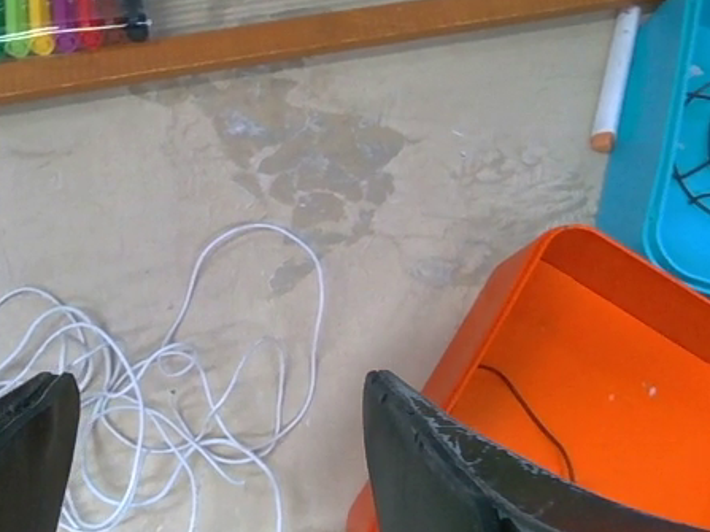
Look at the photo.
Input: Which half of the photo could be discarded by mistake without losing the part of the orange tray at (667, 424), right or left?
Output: left
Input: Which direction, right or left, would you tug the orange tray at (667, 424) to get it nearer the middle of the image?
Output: left
